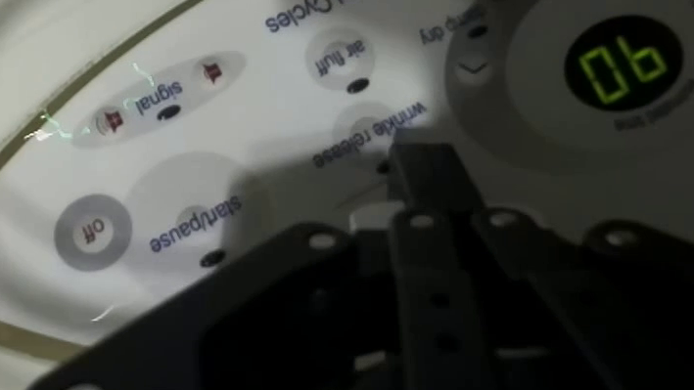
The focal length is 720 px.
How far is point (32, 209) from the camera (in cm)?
18.2
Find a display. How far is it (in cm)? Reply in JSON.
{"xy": [625, 57], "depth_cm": 19.5}
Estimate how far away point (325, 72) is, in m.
0.194
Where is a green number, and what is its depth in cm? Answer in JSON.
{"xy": [608, 96], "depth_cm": 19.1}
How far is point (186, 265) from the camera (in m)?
0.177
